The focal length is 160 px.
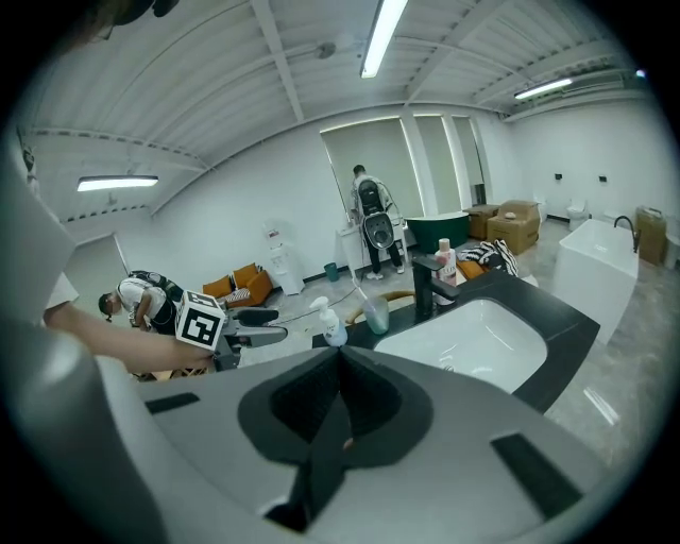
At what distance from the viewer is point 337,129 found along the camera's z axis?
2221 mm

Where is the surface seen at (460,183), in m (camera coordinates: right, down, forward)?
(2.449, -1.764, 2.583)

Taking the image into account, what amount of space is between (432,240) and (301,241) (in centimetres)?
218.0

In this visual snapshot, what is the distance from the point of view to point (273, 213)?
2.548 meters

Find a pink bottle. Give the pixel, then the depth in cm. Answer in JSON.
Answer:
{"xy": [445, 257], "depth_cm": 40.7}

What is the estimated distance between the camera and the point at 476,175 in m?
2.555

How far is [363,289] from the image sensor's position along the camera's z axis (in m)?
2.194

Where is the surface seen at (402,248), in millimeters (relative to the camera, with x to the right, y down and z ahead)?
(1002, -354, 2486)

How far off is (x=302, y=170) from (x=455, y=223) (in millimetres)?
2631

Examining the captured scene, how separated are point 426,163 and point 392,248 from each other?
6.088ft

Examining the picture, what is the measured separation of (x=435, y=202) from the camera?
2.628 meters

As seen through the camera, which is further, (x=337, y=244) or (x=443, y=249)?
(x=337, y=244)

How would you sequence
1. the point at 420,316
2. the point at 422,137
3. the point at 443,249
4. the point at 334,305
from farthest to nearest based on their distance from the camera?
the point at 422,137 > the point at 334,305 > the point at 420,316 > the point at 443,249

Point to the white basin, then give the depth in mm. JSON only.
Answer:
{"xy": [474, 338], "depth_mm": 399}

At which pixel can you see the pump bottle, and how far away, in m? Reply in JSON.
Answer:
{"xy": [334, 324], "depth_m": 0.423}

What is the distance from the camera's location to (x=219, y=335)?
0.218 m

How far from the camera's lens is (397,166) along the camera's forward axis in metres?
2.515

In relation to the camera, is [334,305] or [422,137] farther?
[422,137]

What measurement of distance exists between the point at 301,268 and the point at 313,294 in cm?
66.4

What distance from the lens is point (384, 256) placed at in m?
2.526
